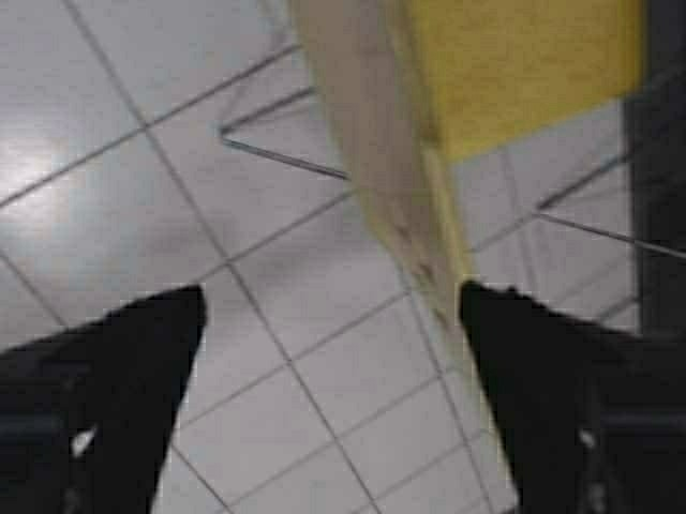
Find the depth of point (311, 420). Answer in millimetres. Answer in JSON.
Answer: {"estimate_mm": 1429}
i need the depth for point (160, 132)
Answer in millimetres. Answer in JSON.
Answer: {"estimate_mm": 1014}
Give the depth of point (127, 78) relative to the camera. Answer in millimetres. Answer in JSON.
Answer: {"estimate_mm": 956}
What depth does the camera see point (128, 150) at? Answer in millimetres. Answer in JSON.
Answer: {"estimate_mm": 1008}
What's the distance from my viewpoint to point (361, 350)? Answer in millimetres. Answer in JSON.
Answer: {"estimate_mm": 1389}
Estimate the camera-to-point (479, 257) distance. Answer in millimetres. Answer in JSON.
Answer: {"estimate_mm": 1395}
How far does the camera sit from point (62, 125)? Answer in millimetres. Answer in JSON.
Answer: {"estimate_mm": 953}
